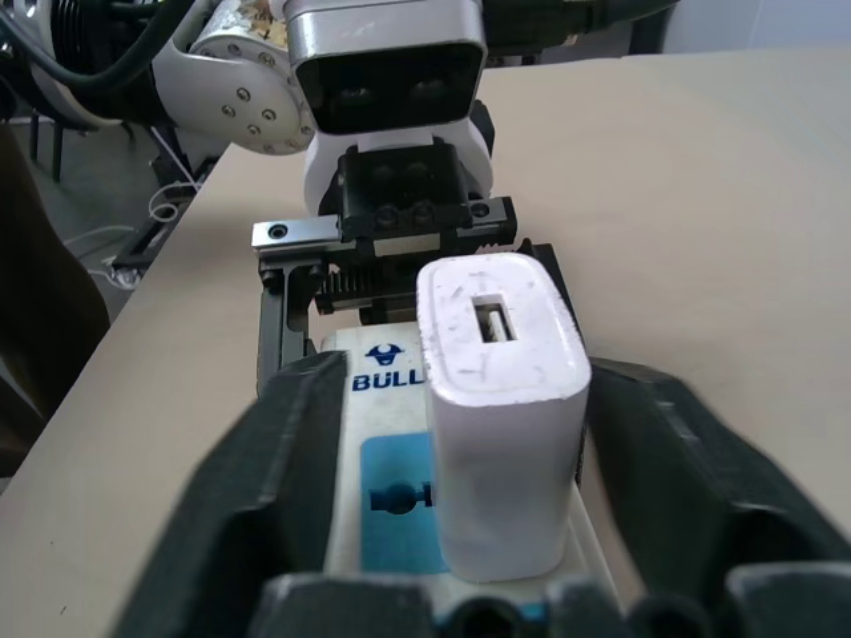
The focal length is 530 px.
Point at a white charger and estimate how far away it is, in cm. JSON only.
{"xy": [499, 399], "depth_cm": 7.6}
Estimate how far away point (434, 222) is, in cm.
14.4
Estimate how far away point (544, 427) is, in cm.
7.8
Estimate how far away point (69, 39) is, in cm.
20.8
